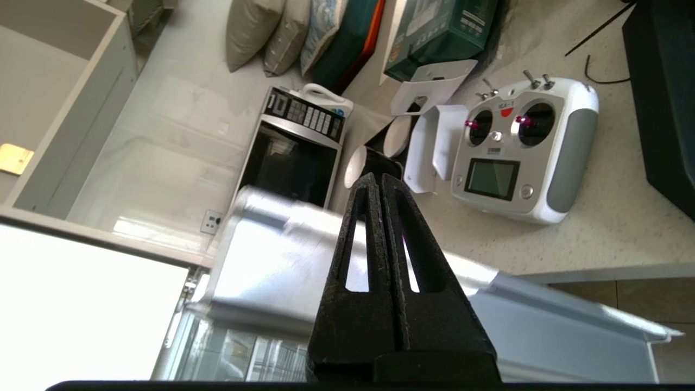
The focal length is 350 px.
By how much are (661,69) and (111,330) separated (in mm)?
828

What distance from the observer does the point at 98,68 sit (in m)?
1.01

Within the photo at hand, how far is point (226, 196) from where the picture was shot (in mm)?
1368

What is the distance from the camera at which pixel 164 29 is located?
1.43 meters

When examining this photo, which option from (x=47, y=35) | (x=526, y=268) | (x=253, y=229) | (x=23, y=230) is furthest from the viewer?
(x=47, y=35)

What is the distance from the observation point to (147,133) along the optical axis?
131.6cm

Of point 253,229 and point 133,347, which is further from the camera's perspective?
point 133,347

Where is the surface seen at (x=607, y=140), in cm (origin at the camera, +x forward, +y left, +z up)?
(37.2, -27.8, 6.0)

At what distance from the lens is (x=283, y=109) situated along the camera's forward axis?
112.2 centimetres

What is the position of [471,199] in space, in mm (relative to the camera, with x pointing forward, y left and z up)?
(472, -165, -4)

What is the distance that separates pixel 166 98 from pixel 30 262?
95.6cm

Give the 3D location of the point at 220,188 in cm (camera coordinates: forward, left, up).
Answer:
(137.9, 50.6, 3.0)

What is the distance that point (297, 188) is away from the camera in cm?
107.0

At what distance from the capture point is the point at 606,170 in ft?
1.19

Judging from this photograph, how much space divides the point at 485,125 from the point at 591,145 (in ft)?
0.43

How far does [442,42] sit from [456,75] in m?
0.06

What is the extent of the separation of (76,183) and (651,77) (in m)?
1.42

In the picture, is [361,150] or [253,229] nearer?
[253,229]

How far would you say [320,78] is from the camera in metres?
1.47

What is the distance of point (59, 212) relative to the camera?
3.532 ft

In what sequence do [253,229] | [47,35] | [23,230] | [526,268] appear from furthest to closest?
[47,35]
[23,230]
[526,268]
[253,229]

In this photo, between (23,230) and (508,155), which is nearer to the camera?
(508,155)

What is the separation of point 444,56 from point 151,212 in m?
1.13
